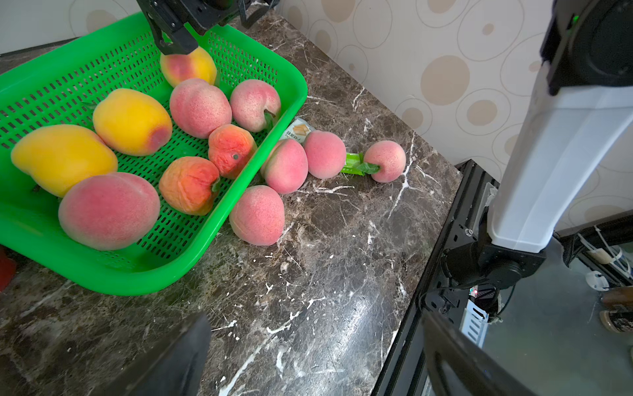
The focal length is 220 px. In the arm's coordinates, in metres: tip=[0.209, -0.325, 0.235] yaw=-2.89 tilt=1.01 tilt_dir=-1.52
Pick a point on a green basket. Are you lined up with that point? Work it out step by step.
Green basket: pixel (113, 274)
Spot straight below the gripper: (261, 327)
Error right in the picture ~ -0.137 m
Error up in the picture ~ 0.036 m
Picture right, in the arm's axes = (cos(yaw), sin(yaw)) = (cos(-2.89), sin(-2.89)) = (-0.969, -0.249)
Picture up, in the arm's axes = (-sin(yaw), cos(yaw)) = (0.249, -0.969)
Move = error right * picture right + error up * picture up = -0.137 * (-0.969, -0.249) + 0.036 * (0.249, -0.969) = (0.142, -0.001) m
Goal = tip + move = (0.209, -0.325) + (0.142, -0.001) = (0.351, -0.326) m
Length of the move = sqrt(0.142**2 + (-0.001)**2) = 0.142 m
Lined up (within 0.02 m)? 0.142 >= 0.02, so no
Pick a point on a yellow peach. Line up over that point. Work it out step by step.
Yellow peach: pixel (188, 67)
Spot straight below the gripper: (261, 327)
Error right in the picture ~ -0.155 m
Error up in the picture ~ 0.329 m
Picture right, in the arm's axes = (cos(yaw), sin(yaw)) = (cos(-2.89), sin(-2.89)) = (-0.969, -0.249)
Picture up, in the arm's axes = (-sin(yaw), cos(yaw)) = (0.249, -0.969)
Move = error right * picture right + error up * picture up = -0.155 * (-0.969, -0.249) + 0.329 * (0.249, -0.969) = (0.232, -0.280) m
Goal = tip + move = (0.209, -0.325) + (0.232, -0.280) = (0.441, -0.605) m
Length of the move = sqrt(0.232**2 + (-0.280)**2) = 0.364 m
Already lined up (within 0.02 m)? 0.364 >= 0.02, so no
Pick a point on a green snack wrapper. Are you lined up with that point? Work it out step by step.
Green snack wrapper: pixel (353, 162)
Spot straight below the gripper: (261, 327)
Error right in the picture ~ 0.145 m
Error up in the picture ~ 0.264 m
Picture right, in the arm's axes = (cos(yaw), sin(yaw)) = (cos(-2.89), sin(-2.89)) = (-0.969, -0.249)
Picture up, in the arm's axes = (-sin(yaw), cos(yaw)) = (0.249, -0.969)
Move = error right * picture right + error up * picture up = 0.145 * (-0.969, -0.249) + 0.264 * (0.249, -0.969) = (-0.075, -0.292) m
Goal = tip + move = (0.209, -0.325) + (-0.075, -0.292) = (0.134, -0.617) m
Length of the move = sqrt((-0.075)**2 + (-0.292)**2) = 0.301 m
Lined up (within 0.02 m)? 0.301 >= 0.02, so no
